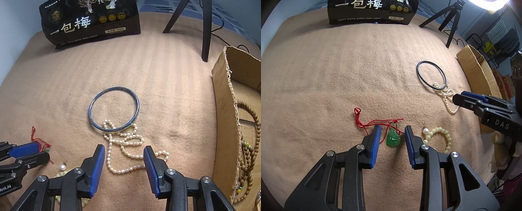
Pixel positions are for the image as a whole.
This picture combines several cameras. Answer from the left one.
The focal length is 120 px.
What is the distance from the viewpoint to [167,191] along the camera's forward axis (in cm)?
6.0

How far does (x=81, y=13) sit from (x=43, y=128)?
25.7 cm

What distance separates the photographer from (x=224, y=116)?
0.361 feet

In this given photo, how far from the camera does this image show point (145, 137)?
0.146m

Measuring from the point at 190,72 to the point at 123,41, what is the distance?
0.155 metres

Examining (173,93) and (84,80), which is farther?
(84,80)

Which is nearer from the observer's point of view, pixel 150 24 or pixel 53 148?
pixel 53 148

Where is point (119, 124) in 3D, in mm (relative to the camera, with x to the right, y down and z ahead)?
(-14, 24, 159)

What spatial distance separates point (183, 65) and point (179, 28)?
16.0cm

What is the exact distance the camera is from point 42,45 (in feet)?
1.075

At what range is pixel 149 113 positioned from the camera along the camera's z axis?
0.161 meters

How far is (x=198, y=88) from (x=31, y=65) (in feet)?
1.420

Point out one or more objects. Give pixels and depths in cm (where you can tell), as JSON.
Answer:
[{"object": "tripod", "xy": [205, 16]}, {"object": "dark bangle", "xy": [115, 89]}, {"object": "wooden bead strand", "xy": [256, 120]}, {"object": "black snack bag", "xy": [91, 16], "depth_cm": 21.4}, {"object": "pearl necklace", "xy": [131, 137]}, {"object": "cardboard box", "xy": [224, 116], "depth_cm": 11.2}]

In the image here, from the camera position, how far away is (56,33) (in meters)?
0.230

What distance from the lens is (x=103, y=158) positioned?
0.341ft

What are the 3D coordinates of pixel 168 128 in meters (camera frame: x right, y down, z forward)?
(0.047, 0.028, 0.148)

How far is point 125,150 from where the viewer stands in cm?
14.1

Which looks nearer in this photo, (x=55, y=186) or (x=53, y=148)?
(x=55, y=186)
